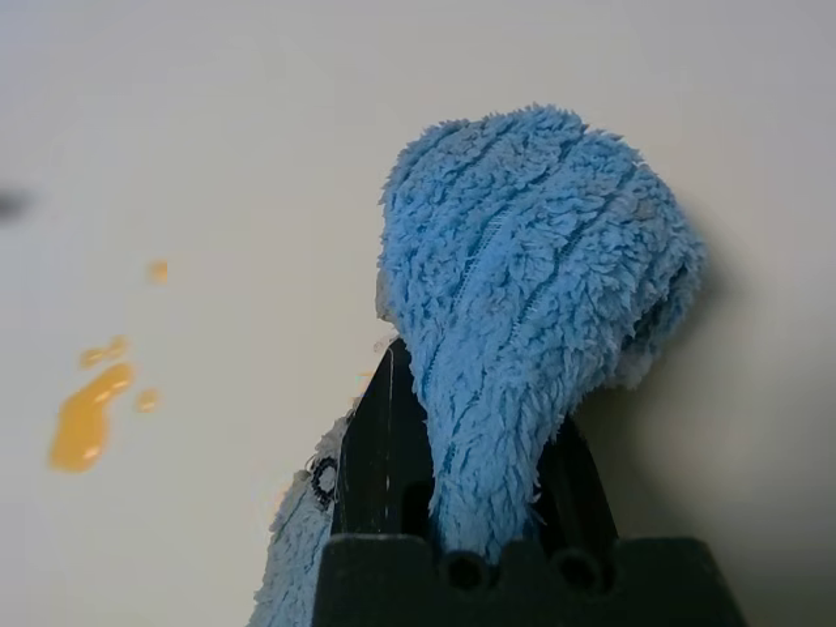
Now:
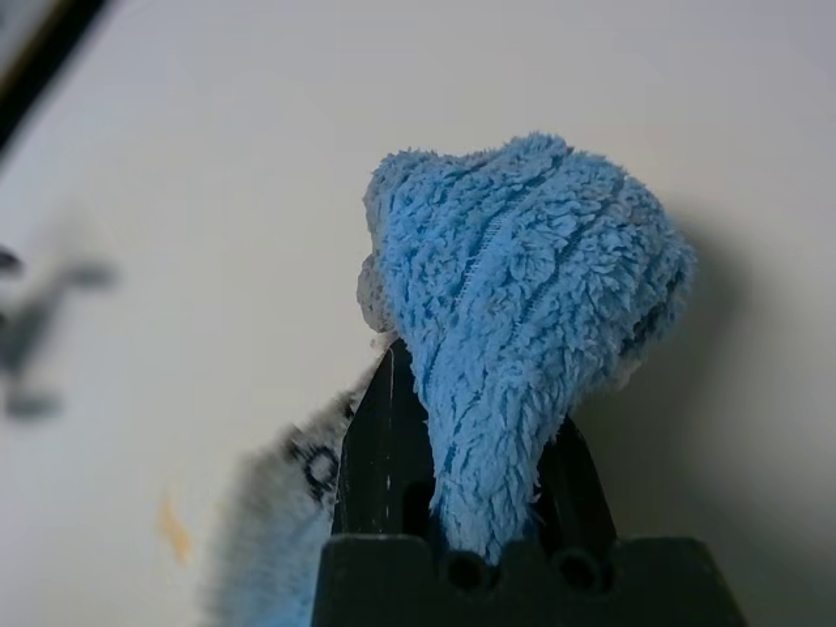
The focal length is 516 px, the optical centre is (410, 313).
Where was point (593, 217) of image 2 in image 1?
moved
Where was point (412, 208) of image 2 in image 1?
moved
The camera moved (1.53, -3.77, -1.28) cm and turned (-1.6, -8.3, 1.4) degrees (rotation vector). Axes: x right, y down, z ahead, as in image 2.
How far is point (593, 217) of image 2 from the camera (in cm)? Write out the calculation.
Same point in image 1: it moved, so can't triangulate
Estimated depth: about 8.7 cm
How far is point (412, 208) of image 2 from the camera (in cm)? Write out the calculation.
Same point in image 1: it moved, so can't triangulate
Estimated depth: about 9.7 cm
